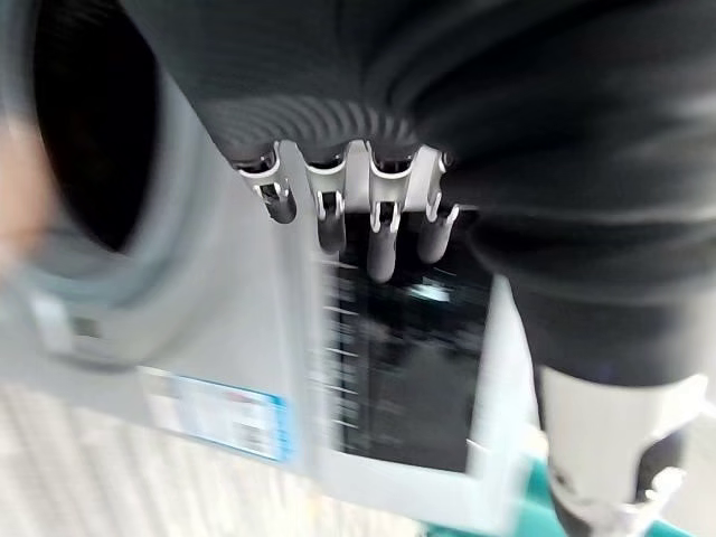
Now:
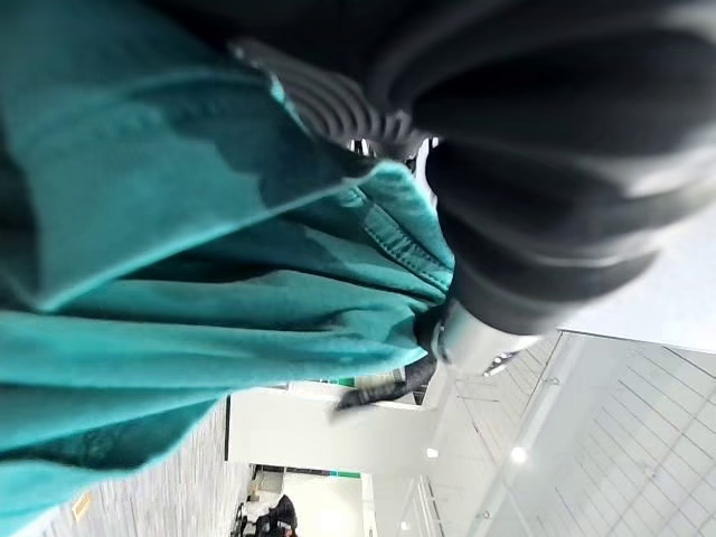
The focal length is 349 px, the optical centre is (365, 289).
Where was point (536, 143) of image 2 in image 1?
on the gripper
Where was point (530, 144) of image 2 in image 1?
on the gripper
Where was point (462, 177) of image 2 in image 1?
on the gripper
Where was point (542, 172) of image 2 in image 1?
on the gripper
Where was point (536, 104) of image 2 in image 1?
on the gripper
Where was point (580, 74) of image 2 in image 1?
on the gripper
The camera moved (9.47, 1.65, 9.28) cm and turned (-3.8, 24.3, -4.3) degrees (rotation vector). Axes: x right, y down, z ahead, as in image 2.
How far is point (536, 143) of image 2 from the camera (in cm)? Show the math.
In image 1: it moves with the camera, so can't triangulate
Estimated depth ≈ 5.5 cm
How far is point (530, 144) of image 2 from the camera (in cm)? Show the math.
In image 1: it moves with the camera, so can't triangulate
Estimated depth ≈ 5.5 cm
